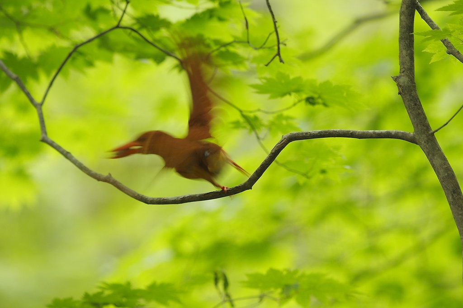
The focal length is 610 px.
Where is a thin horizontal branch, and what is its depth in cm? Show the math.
Location: (243, 185)
Opposite edges: (40, 140), (413, 137)
Size in pixels = √((413 − 40)² + (140 − 137)²) = 373 px
True size ≈ 53.6 cm
Distance = focal length × true size ÷ size in pixels = 610 × 53.6 ÷ 373 = 87.7 cm
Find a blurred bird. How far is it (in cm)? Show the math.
Location: (189, 146)
Opposite edges: (183, 176), (196, 53)
Size in pixels = √((196 − 183)² + (176 − 53)²) = 124 px
True size ≈ 19.6 cm
Distance = focal length × true size ÷ size in pixels = 610 × 19.6 ÷ 124 = 96.4 cm
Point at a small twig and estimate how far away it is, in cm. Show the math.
Location: (256, 132)
Opposite edges: (208, 87), (305, 177)
Size in pixels = √((305 − 208)² + (177 − 87)²) = 132 px
True size ≈ 25.1 cm
Distance = focal length × true size ÷ size in pixels = 610 × 25.1 ÷ 132 = 116.0 cm
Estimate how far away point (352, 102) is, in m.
1.142
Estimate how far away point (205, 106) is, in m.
1.059
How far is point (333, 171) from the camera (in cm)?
121.0
